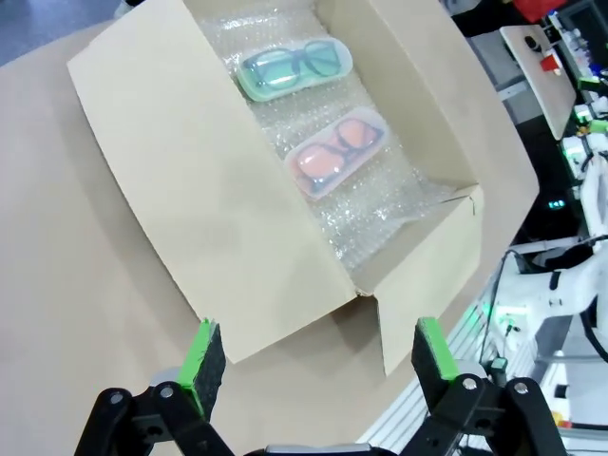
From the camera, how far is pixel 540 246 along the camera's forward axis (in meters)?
1.799

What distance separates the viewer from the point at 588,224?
1393 millimetres

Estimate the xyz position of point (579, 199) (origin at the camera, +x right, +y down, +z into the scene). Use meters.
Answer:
(1.466, -0.185, 1.418)

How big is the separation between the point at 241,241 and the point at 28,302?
20.9cm

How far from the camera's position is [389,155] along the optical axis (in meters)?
0.463

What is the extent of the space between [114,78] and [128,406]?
282 millimetres

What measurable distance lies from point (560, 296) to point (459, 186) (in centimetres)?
47.6

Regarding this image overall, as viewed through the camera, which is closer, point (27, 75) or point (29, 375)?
point (29, 375)

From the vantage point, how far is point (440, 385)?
99mm

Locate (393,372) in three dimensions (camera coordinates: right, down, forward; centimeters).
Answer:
(11.8, 18.4, 41.9)

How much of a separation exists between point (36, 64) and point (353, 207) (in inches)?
16.21

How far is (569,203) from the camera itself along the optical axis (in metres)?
2.019

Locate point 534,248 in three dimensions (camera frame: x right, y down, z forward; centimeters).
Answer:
(144.4, 9.3, 183.0)

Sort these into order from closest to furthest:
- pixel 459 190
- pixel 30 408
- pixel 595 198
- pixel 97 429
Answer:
pixel 97 429 < pixel 30 408 < pixel 459 190 < pixel 595 198

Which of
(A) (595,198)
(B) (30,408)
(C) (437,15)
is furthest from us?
(A) (595,198)

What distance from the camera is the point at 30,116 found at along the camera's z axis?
0.254 meters

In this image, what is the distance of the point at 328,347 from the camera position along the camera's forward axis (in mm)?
379

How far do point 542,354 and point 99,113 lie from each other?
1.326 meters

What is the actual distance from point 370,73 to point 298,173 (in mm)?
208

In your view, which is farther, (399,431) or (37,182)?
(399,431)

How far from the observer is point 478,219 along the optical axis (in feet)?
1.386

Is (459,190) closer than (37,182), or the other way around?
(37,182)

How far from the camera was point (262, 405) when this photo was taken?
330mm
